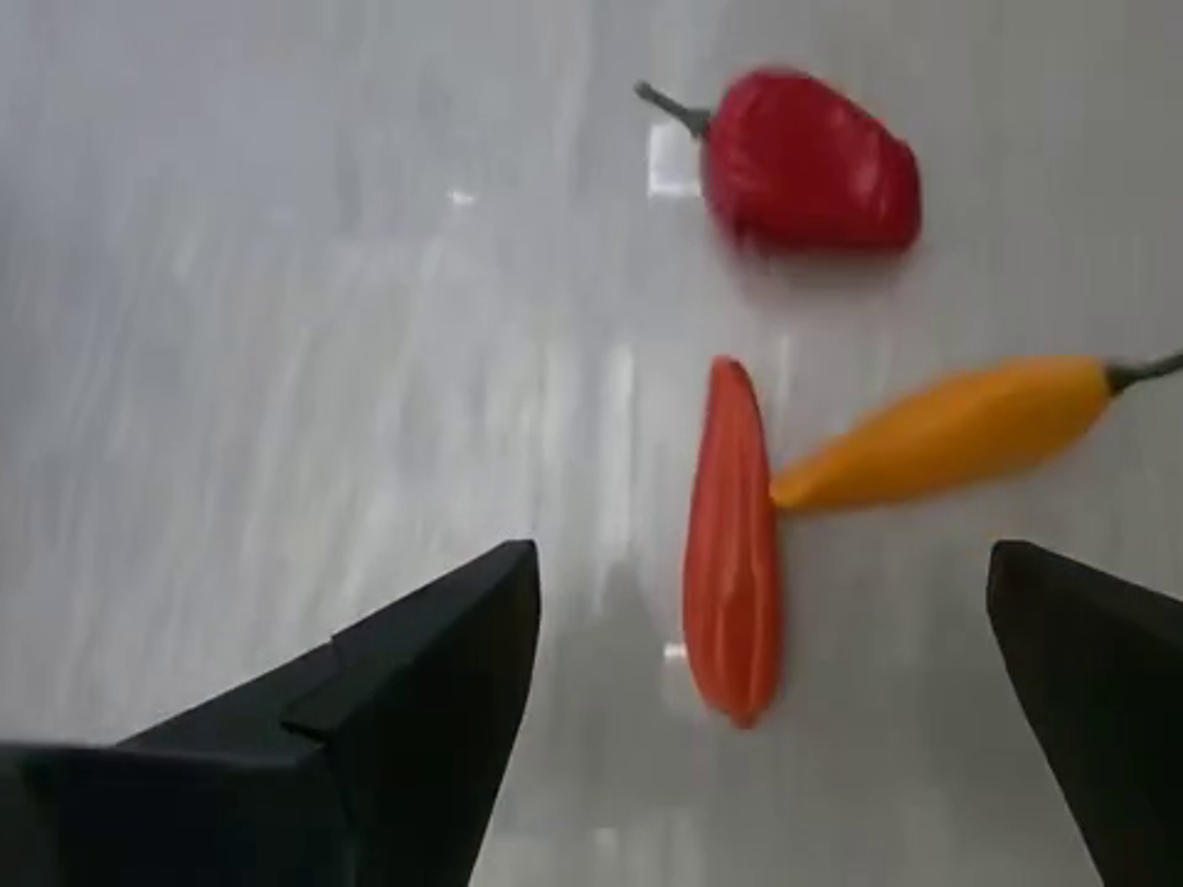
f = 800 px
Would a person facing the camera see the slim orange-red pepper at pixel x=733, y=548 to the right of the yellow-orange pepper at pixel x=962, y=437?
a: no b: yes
b

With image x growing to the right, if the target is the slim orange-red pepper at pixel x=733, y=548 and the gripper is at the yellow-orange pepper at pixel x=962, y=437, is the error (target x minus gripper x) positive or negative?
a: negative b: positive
a

